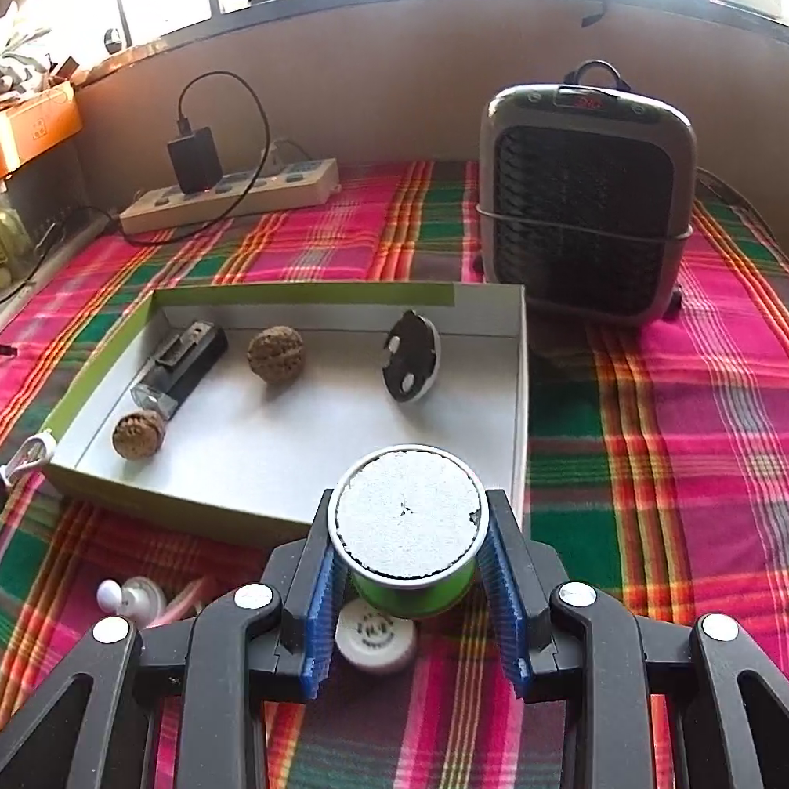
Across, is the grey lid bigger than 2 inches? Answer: Nope.
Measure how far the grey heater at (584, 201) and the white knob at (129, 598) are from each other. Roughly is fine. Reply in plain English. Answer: The Euclidean distance from the grey heater to the white knob measures 11 inches.
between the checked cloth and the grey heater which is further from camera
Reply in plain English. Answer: Of the checked cloth and the grey heater, the camera is farther from the grey heater.
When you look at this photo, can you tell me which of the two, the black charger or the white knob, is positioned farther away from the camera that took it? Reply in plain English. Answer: Between the black charger and the white knob, the object deeper in the scene is the black charger.
